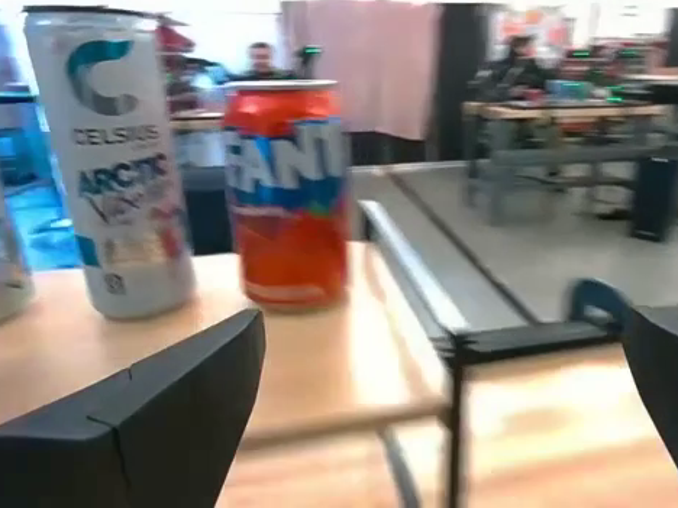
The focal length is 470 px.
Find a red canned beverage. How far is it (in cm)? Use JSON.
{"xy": [284, 136], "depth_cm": 23.6}
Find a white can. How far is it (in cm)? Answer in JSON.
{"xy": [90, 42], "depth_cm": 20.7}
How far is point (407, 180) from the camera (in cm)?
450.8
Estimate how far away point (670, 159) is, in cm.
317.0
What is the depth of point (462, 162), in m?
4.515
